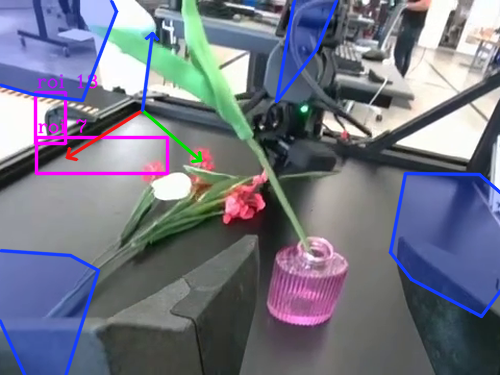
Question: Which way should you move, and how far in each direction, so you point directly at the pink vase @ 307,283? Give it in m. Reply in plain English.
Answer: Relative to where the gripper currently aims, the pink vase @ 307,283 lies 0.00 m left and 0.13 m down.

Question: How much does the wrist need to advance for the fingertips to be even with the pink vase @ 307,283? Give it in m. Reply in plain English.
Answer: The fingertips would draw even with the pink vase @ 307,283 after a forward move of 0.16 m.

